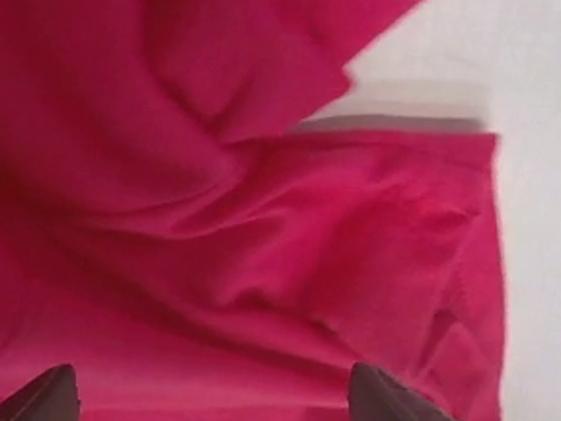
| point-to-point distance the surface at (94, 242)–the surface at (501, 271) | 4.8 in |
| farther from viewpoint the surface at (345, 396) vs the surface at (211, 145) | The surface at (345, 396) |
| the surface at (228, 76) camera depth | 6.7 in |
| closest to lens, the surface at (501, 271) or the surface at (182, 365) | The surface at (182, 365) |
